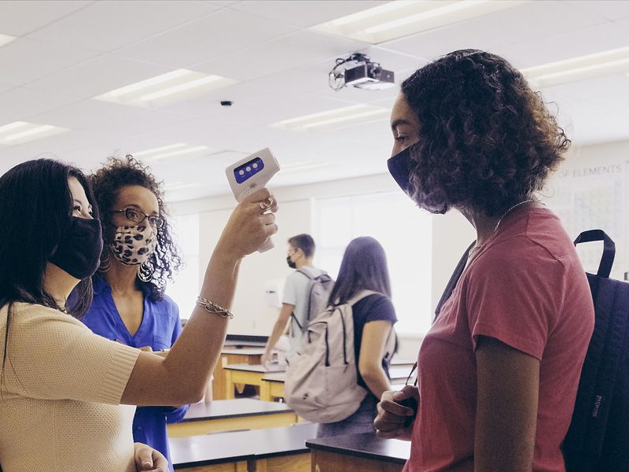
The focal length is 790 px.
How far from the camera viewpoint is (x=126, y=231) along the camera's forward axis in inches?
83.0

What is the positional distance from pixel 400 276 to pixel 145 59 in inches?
220

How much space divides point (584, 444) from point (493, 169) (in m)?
0.42

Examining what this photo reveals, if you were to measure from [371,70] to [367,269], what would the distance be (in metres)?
2.25

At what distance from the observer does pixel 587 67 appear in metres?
5.48

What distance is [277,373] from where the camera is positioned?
6173 millimetres

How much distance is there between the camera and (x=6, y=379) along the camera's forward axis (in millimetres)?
1275

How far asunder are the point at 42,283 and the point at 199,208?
11.4 meters

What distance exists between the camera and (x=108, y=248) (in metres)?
2.10

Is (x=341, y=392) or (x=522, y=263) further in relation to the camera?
(x=341, y=392)

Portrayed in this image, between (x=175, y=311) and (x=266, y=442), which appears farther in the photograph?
(x=266, y=442)

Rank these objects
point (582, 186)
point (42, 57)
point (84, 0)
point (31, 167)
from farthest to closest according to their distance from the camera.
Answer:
point (582, 186) → point (42, 57) → point (84, 0) → point (31, 167)

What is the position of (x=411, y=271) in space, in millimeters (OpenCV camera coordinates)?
(1205, 444, 9795)

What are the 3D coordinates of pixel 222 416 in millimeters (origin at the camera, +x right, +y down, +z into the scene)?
(-429, 837, 3652)

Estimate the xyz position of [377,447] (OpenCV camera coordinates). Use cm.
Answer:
(20, 69, 256)

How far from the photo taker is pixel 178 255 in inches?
91.8

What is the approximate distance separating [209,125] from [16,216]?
578cm

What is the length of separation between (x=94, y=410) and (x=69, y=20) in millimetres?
3495

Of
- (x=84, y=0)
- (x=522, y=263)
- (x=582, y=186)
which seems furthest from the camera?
(x=582, y=186)

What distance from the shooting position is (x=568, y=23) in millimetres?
4391

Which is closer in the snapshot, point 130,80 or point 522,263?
point 522,263

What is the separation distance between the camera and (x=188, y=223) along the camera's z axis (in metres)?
13.1

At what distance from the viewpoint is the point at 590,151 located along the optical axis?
312 inches
